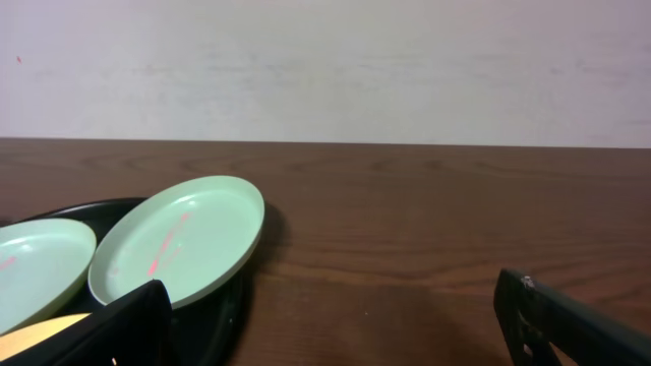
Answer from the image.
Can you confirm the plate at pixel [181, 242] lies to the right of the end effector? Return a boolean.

false

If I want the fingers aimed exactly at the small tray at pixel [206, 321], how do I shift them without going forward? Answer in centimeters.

10.1 to the left, then 15.7 down

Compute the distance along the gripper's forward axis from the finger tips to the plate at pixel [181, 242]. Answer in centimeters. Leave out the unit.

22.7

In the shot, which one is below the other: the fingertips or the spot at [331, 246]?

the fingertips

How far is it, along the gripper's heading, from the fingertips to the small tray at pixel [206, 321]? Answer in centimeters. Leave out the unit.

13.5

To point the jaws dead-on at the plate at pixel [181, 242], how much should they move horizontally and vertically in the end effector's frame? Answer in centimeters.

15.6 to the left, then 13.9 down

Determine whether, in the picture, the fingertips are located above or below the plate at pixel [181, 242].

below

